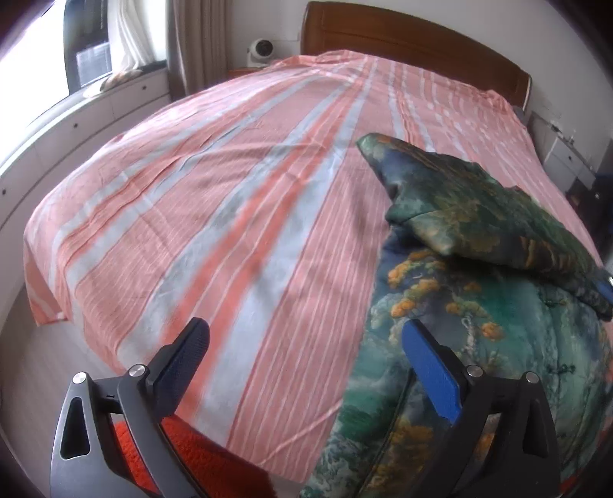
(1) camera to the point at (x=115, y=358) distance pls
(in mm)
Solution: The z-distance from the camera to the point at (x=115, y=358) is 132 millimeters.
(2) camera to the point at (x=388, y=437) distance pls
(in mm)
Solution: The z-distance from the camera to the point at (x=388, y=437) is 110 millimeters.
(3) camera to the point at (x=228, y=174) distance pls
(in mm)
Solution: The z-distance from the camera to the point at (x=228, y=174) is 280 millimeters.
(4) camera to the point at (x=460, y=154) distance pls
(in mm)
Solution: The z-distance from the camera to the point at (x=460, y=154) is 461 millimeters.
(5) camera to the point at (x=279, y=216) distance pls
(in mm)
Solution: The z-distance from the camera to the point at (x=279, y=216) is 242 millimeters.
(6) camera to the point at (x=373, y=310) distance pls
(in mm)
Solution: The z-distance from the camera to the point at (x=373, y=310) is 167 millimeters.
